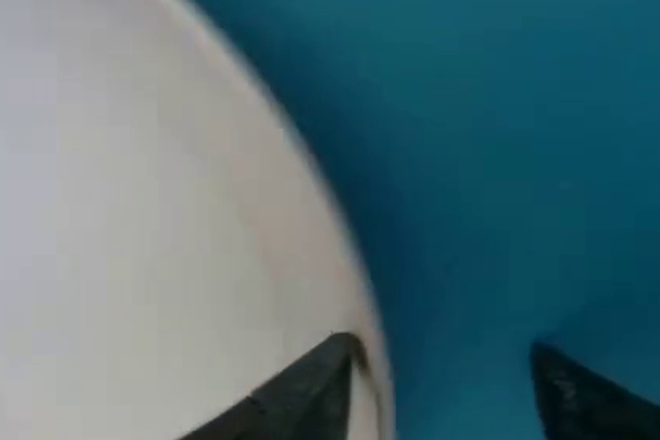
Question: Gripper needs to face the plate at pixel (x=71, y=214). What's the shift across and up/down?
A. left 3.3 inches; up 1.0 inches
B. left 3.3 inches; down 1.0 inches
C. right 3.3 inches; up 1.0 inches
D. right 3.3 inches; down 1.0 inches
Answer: A.

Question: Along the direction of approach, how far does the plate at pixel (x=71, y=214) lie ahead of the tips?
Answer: 0.7 inches.

